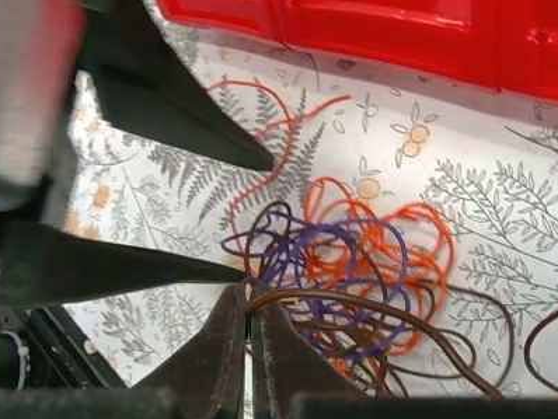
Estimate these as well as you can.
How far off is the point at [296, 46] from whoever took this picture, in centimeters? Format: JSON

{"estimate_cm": 29.2}

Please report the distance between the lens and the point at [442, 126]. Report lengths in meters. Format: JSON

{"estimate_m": 0.265}

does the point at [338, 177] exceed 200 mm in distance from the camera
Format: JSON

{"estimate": true}

